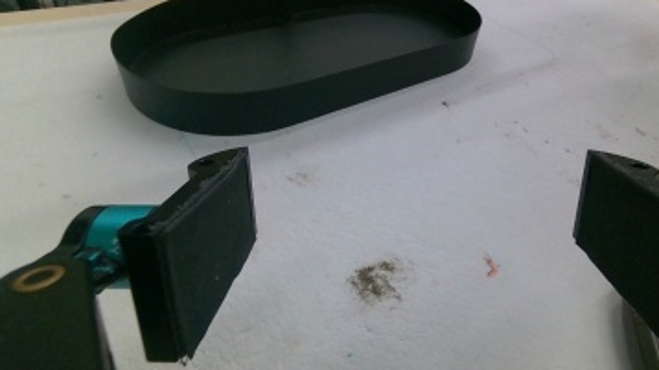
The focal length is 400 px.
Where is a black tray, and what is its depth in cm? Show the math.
Pixel: (243, 61)
Edge pixels: (124, 78), (479, 27)
Apparent size = sqrt((479 - 124)^2 + (78 - 27)^2) = 359 px
Physical size ≈ 28.0 cm
Depth = focal length * physical size / apparent size = 400 * 28.0 / 359 = 31.2 cm
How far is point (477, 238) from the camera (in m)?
0.201
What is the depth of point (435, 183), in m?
0.228
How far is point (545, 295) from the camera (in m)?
0.180
